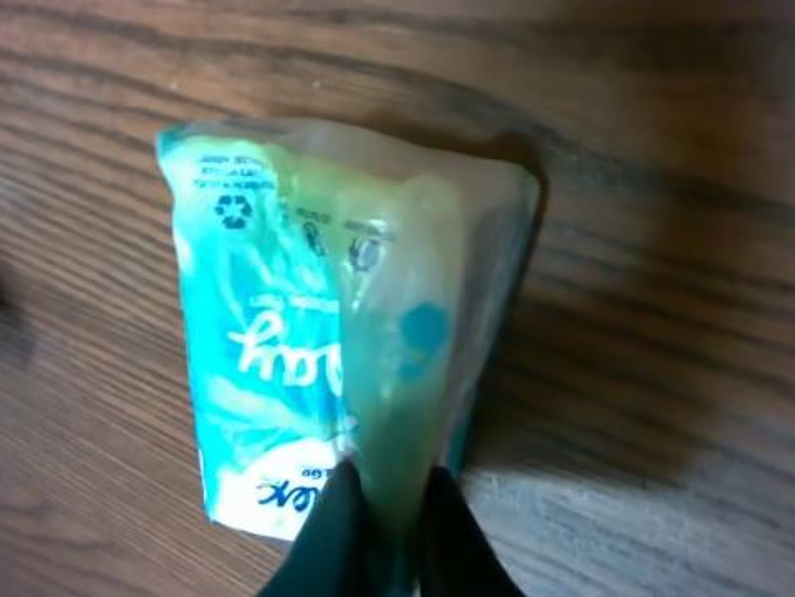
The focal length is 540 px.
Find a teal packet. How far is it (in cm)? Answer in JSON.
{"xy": [323, 315], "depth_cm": 8.0}
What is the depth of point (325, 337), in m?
0.08
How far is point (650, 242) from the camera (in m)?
0.08
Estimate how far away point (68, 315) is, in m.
0.14
